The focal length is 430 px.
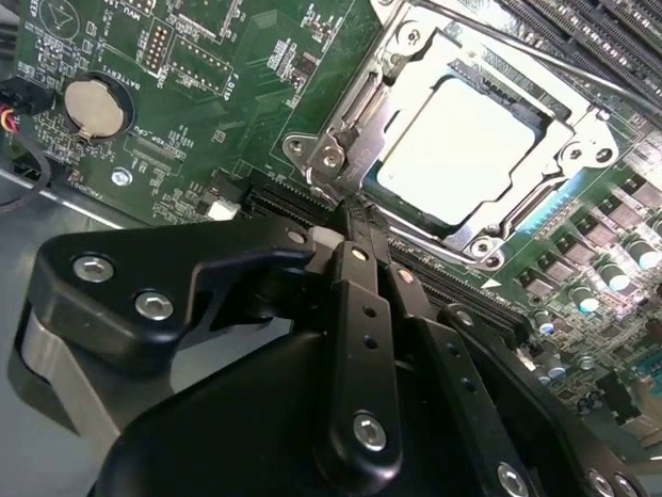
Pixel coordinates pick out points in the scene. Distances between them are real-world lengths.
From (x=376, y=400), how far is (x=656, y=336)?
0.18 meters

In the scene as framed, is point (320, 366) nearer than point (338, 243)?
Yes

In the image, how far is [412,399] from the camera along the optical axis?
8.4 cm

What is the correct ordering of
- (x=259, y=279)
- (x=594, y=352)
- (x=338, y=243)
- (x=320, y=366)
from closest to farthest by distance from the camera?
(x=320, y=366)
(x=259, y=279)
(x=338, y=243)
(x=594, y=352)

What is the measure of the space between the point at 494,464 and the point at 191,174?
0.453 ft

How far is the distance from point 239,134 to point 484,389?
11.5 cm

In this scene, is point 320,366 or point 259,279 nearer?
point 320,366

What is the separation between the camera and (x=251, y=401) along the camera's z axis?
0.07m

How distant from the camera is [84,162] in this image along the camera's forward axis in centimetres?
16.0

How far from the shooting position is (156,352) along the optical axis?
0.07 metres

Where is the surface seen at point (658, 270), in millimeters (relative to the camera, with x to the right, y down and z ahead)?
(137, 9, 176)

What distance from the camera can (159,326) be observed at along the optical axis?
0.219 feet

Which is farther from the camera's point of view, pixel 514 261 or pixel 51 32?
pixel 514 261

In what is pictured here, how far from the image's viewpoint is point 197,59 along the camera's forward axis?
5.41 inches

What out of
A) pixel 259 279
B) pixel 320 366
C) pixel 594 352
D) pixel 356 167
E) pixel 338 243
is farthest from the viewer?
pixel 594 352

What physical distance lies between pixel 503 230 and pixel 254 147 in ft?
0.33

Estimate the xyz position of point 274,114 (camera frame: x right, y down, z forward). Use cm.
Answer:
(-2.0, -4.6, 14.7)

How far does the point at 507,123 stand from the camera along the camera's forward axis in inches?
5.38

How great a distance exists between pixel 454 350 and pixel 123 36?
0.14 metres

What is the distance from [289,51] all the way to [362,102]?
2.9 cm

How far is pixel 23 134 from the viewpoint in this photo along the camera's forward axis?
0.449ft

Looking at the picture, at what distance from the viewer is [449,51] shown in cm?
12.7

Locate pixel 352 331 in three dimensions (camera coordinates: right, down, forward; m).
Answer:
(0.004, 0.016, 0.082)
